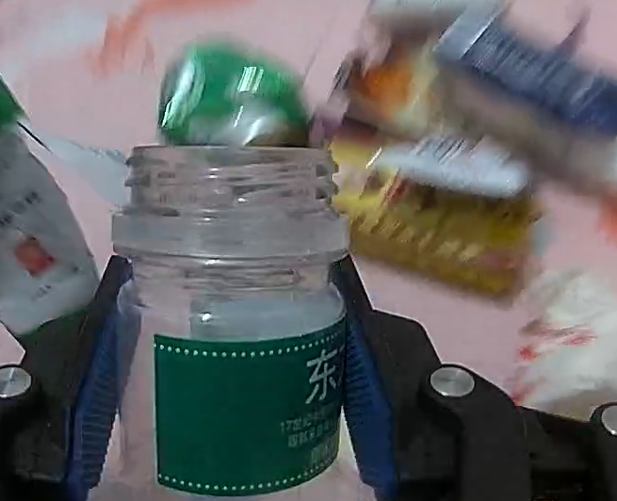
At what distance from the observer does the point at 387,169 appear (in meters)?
0.31

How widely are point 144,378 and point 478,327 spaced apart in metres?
0.21

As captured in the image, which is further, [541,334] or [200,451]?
[541,334]

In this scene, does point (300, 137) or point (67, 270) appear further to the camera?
point (300, 137)

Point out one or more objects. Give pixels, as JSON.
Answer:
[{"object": "empty clear plastic bottle", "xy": [228, 436]}]

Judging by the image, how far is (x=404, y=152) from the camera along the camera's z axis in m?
0.31

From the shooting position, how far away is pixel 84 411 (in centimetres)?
7.6

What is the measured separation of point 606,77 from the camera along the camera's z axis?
0.887 feet

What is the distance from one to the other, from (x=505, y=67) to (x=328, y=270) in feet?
0.77

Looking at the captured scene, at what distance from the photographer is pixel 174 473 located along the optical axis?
3.64 inches

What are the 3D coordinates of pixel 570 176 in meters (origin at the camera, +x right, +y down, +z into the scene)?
(0.150, -0.036, 0.307)

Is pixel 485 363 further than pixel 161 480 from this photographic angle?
Yes

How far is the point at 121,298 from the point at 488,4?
0.37 m

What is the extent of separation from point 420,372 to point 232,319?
0.100 ft

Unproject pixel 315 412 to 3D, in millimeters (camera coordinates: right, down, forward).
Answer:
(2, 27, 95)

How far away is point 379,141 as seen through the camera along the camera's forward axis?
0.32m

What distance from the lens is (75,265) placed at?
0.639 ft

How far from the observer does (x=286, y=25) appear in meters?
0.46
